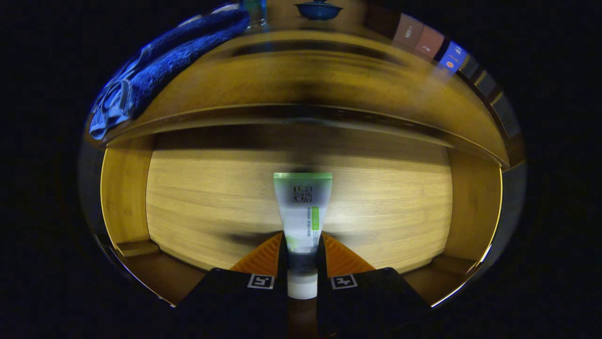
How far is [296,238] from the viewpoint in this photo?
0.377 ft

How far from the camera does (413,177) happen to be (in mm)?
134

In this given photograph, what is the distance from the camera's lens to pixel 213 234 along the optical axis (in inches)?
5.18

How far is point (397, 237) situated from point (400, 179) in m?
0.073

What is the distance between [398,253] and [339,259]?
0.333ft

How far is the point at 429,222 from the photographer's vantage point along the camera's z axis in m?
0.134

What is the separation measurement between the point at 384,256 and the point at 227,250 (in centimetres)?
17.1

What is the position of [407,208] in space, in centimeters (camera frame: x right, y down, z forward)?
(11.0, 4.0, 13.4)

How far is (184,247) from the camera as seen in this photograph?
130mm

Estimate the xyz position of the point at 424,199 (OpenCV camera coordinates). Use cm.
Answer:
(13.6, 3.1, 13.4)

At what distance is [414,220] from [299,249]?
0.129m

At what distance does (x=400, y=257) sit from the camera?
133 mm

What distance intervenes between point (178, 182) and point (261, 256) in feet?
0.431

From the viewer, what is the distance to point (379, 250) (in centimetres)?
13.3

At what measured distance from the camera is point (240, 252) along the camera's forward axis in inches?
5.18

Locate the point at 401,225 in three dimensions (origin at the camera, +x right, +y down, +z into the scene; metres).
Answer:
(0.104, 0.061, 0.134)

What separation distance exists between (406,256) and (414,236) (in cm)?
3.2

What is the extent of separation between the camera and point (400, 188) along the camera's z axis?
0.440 ft
